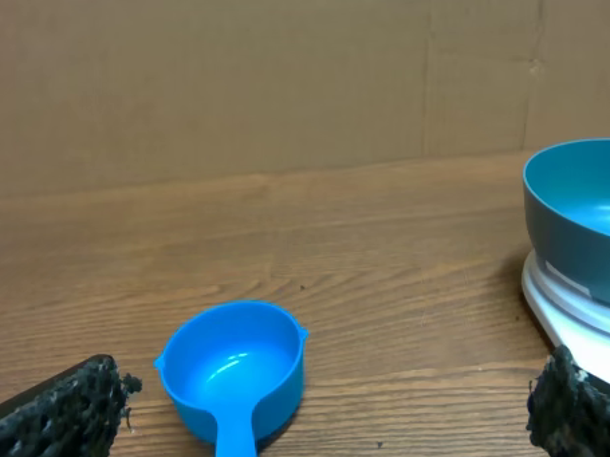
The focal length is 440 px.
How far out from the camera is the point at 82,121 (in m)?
0.588

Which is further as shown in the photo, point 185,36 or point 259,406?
point 185,36

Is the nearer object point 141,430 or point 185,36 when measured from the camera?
point 141,430

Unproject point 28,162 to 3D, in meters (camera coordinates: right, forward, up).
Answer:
(-0.374, 0.616, 0.090)

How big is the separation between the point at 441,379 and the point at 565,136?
0.485 metres

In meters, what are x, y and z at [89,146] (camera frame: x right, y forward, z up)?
(-0.289, 0.606, 0.110)

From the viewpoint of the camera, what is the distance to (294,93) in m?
0.570

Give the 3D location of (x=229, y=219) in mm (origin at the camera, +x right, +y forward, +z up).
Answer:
(-85, 510, 11)

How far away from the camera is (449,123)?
1.939ft

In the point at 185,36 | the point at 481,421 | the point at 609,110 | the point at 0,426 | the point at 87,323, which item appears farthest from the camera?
the point at 609,110

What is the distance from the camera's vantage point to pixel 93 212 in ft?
1.866

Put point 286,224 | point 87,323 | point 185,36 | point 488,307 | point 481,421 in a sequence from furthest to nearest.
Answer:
point 185,36, point 286,224, point 87,323, point 488,307, point 481,421

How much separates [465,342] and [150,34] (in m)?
0.492

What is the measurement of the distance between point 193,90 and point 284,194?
0.590ft

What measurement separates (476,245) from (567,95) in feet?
1.062

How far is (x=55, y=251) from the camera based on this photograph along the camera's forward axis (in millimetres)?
492

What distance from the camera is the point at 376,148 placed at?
608mm

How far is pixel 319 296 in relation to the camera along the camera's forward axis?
37.3cm

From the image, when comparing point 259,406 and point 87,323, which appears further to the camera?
point 87,323

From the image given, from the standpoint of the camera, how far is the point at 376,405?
0.276 meters

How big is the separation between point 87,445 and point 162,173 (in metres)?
0.572

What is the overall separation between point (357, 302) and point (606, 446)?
0.292 m

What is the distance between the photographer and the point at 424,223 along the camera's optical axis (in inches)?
17.98
